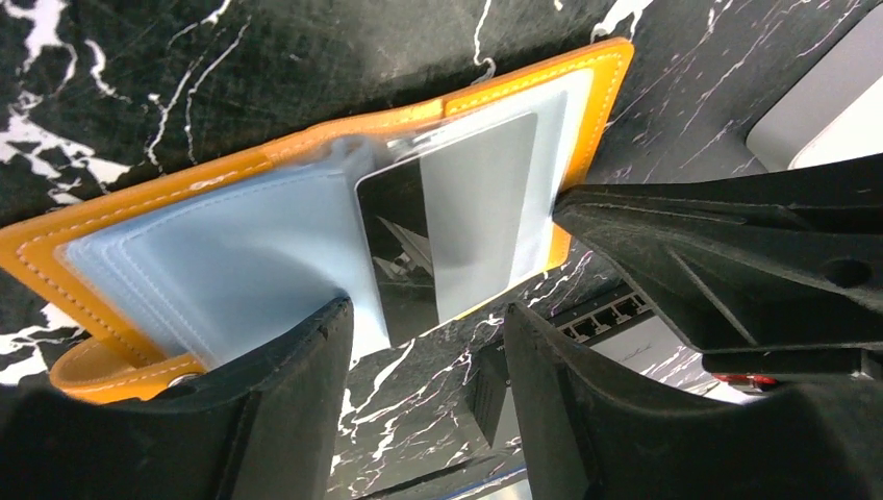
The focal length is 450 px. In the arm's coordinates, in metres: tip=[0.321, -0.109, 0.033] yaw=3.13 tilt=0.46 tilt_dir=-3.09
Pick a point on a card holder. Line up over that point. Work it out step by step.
Card holder: at (124, 365)
Going straight down, the gripper lands at: (416, 291)
Error right in the image ≈ -0.086 m
Error up in the image ≈ 0.012 m, after correcting for the viewing angle (in raw pixels, the point is below the landing spot)
Image right, in the arm's axes = (cos(yaw), sin(yaw)) = (cos(3.13), sin(3.13)) = (-1.000, 0.012)
Image up, in the arm's axes = (-sin(yaw), cos(yaw)) = (-0.012, -1.000)
Move = error right × image right + error up × image up = -0.086 × (-1.000, 0.012) + 0.012 × (-0.012, -1.000) = (0.086, -0.013) m
Goal = tip + move = (0.321, -0.109) + (0.086, -0.013) = (0.407, -0.122) m
Length of the move = √(0.086² + (-0.013)²) = 0.087 m
Lined up already (within 0.02 m)? 0.087 ≥ 0.02, so no
